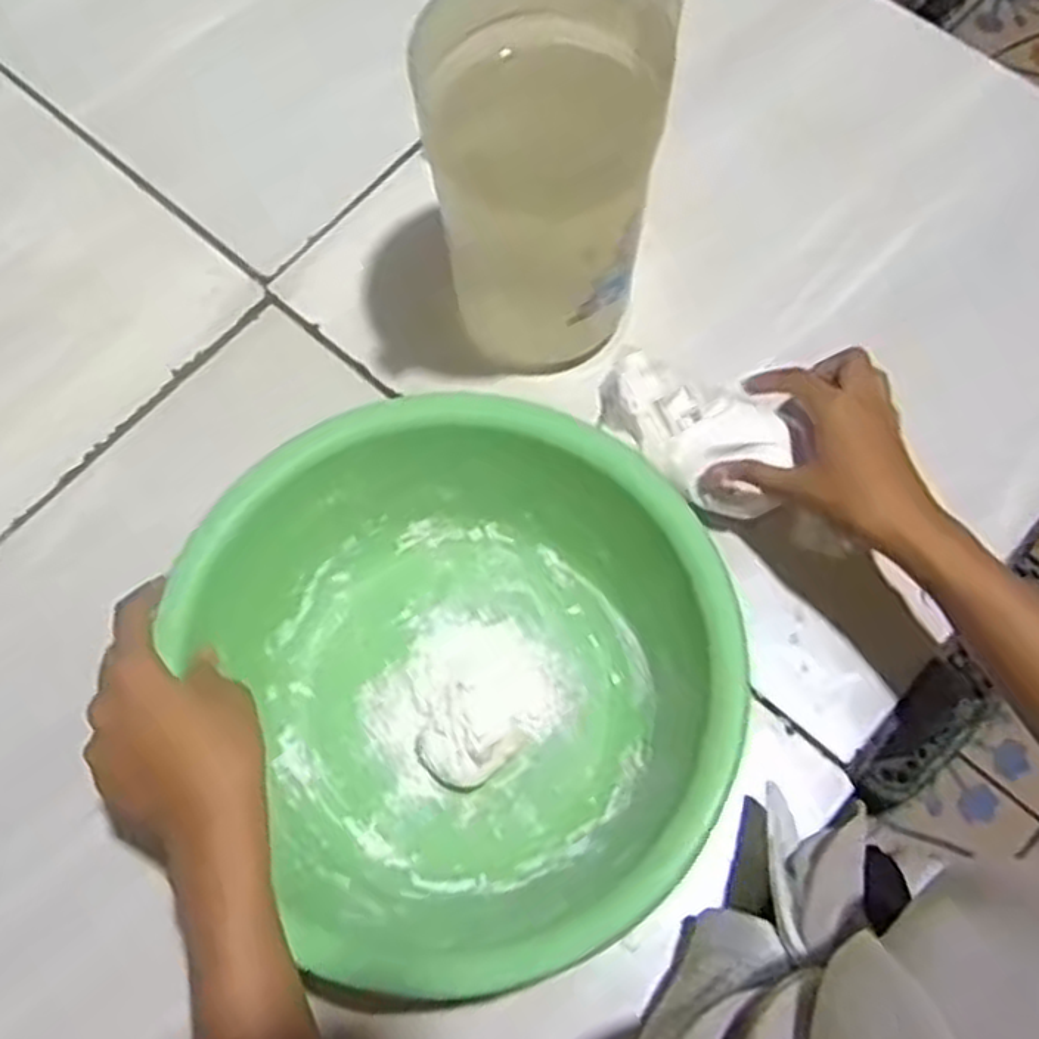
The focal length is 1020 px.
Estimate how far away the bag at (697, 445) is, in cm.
62.0
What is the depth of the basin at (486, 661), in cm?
56.0
